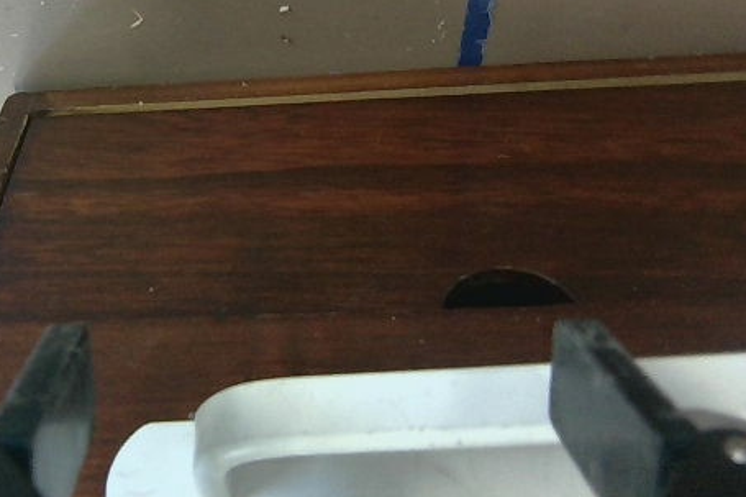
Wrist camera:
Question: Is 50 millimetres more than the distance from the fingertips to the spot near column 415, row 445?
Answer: Yep

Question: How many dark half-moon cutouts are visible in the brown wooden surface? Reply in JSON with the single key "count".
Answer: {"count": 1}

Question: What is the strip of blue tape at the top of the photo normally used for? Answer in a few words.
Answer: Marking or masking surfaces

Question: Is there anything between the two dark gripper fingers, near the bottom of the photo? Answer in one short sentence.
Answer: Yes, part of a white object with a raised rim is between the fingers.

